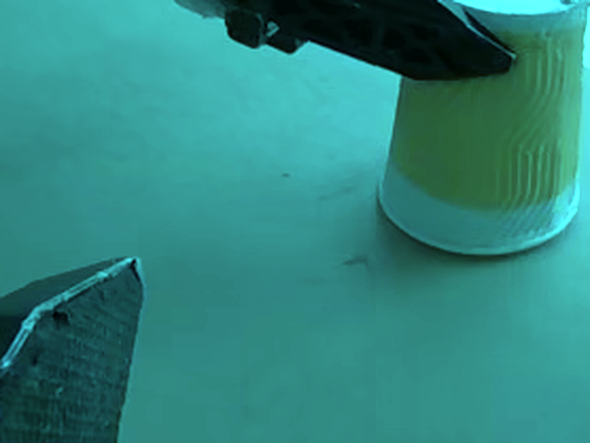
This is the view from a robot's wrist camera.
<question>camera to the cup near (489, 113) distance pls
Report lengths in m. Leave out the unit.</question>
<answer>0.256</answer>
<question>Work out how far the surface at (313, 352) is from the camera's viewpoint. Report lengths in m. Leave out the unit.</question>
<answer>0.252</answer>
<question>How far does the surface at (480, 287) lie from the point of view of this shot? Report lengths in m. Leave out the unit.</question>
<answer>0.272</answer>
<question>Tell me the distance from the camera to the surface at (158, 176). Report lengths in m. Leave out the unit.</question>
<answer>0.316</answer>
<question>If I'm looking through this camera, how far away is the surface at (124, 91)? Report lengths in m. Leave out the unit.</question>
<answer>0.359</answer>
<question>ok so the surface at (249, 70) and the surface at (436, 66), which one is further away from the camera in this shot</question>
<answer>surface at (249, 70)</answer>
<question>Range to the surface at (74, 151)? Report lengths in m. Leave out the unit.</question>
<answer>0.328</answer>
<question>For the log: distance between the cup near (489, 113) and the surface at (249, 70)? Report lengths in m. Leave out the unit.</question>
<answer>0.144</answer>
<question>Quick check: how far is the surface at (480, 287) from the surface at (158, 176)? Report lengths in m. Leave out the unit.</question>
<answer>0.126</answer>
